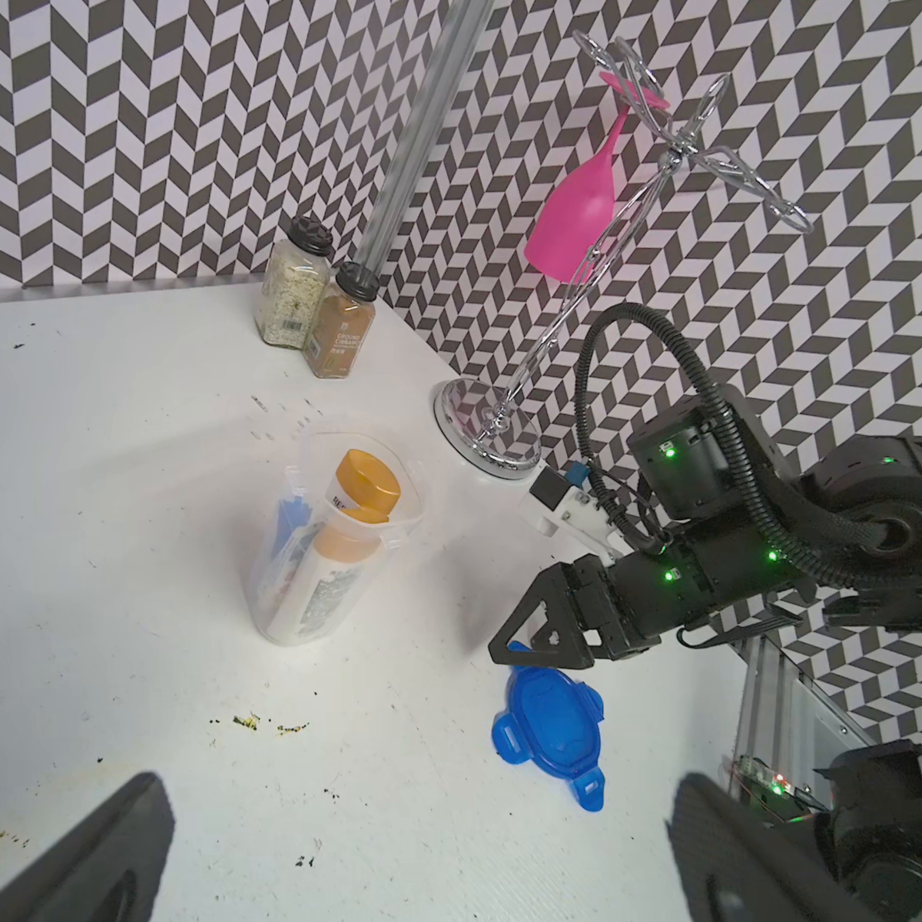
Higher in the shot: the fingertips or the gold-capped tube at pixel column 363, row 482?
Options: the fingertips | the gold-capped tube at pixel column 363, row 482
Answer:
the gold-capped tube at pixel column 363, row 482
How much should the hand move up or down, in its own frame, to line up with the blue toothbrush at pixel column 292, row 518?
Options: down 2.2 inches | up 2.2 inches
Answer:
down 2.2 inches
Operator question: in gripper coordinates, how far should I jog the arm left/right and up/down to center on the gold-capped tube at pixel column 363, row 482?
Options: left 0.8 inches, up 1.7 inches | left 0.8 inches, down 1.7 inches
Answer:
left 0.8 inches, down 1.7 inches
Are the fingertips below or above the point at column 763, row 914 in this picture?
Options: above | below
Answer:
above
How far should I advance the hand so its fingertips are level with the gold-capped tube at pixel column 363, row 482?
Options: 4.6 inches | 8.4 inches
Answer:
8.4 inches
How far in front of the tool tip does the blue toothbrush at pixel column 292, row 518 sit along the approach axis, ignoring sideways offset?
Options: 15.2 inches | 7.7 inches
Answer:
7.7 inches
